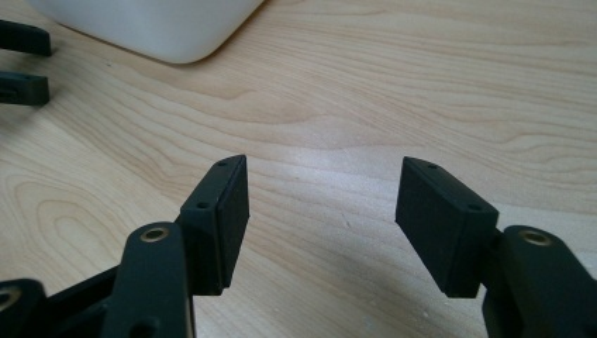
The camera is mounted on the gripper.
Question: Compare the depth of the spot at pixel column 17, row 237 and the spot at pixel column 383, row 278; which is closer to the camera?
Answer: The spot at pixel column 383, row 278

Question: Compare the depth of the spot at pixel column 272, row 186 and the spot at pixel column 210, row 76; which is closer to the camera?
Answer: The spot at pixel column 272, row 186

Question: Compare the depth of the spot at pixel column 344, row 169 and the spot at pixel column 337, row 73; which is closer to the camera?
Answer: The spot at pixel column 344, row 169

